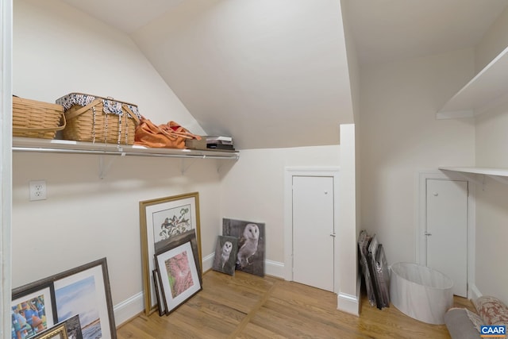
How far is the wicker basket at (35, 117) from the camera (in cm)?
116.0
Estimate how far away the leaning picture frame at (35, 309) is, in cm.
134.0
